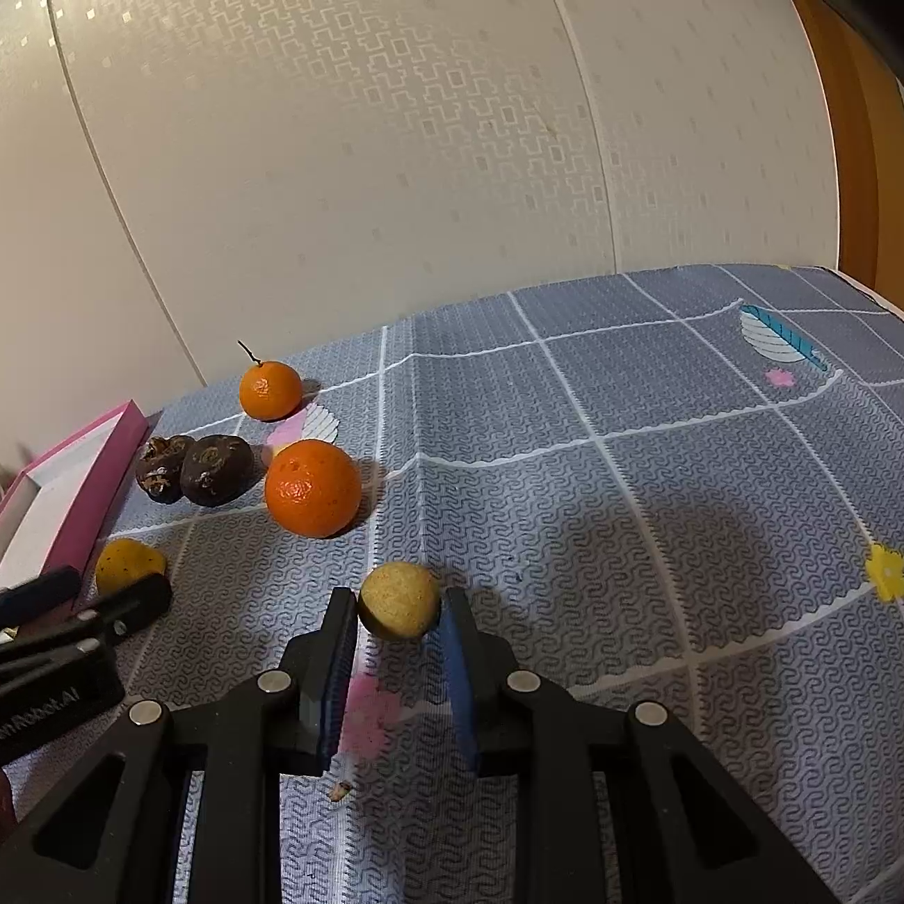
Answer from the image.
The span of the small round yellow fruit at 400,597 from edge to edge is 2.2 cm.
